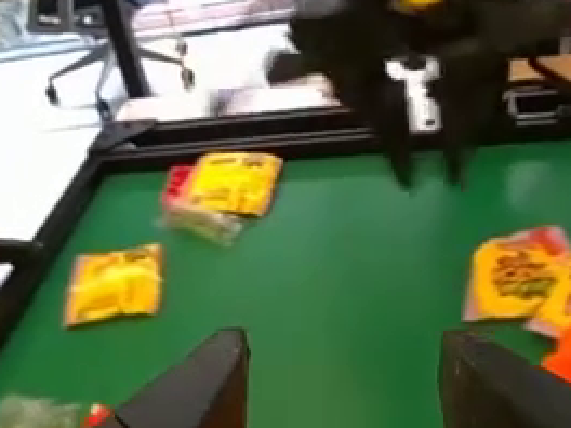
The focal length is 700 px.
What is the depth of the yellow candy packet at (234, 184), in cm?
63.5
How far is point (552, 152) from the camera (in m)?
0.58
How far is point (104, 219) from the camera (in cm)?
63.3
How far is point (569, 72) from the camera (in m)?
0.66
